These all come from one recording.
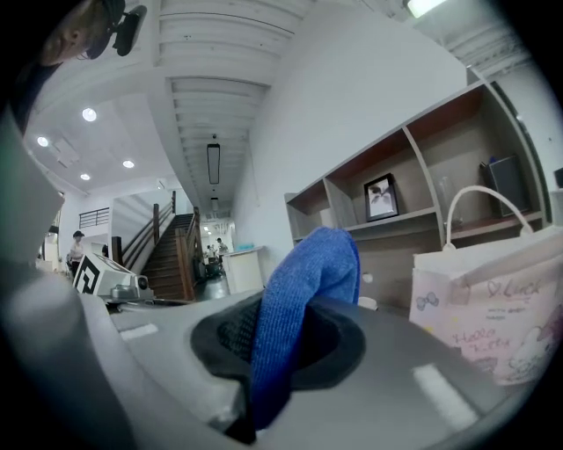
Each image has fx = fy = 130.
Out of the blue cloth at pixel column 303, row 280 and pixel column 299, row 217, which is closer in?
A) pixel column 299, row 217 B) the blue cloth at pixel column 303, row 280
B)
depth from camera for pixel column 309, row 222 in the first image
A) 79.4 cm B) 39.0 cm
A)
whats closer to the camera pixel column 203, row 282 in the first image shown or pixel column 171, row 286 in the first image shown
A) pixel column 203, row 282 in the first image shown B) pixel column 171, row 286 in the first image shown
B)
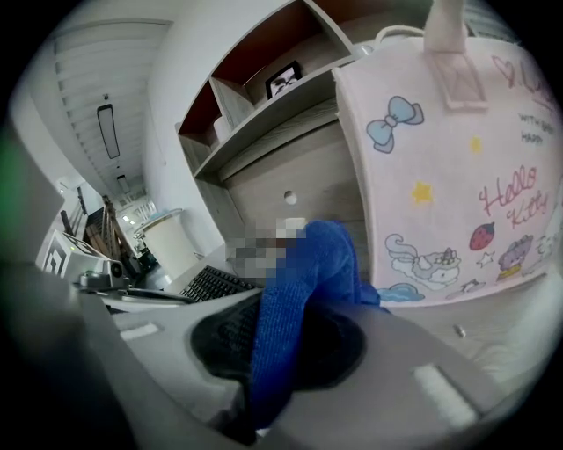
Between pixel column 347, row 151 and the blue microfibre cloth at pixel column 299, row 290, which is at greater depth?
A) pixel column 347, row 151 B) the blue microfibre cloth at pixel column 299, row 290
A)
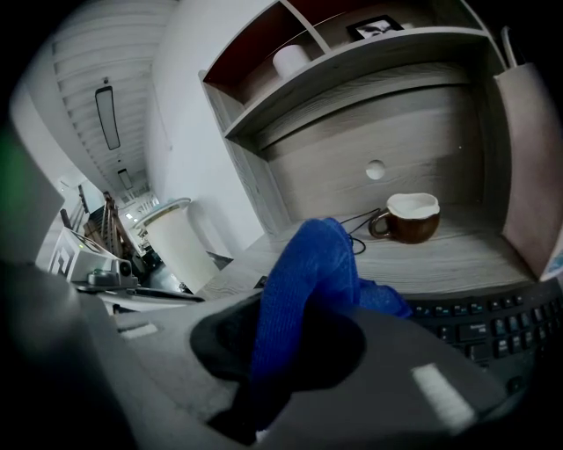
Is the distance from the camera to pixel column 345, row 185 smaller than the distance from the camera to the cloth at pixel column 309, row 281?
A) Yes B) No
B)
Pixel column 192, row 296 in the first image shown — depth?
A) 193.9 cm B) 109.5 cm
A)
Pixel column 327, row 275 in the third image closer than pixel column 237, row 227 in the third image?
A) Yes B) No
A)
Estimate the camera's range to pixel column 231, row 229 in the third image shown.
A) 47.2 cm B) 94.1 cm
B)
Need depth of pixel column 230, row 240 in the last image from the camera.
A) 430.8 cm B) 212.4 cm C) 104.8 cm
C)
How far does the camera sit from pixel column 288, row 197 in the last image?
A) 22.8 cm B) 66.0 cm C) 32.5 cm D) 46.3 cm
D)
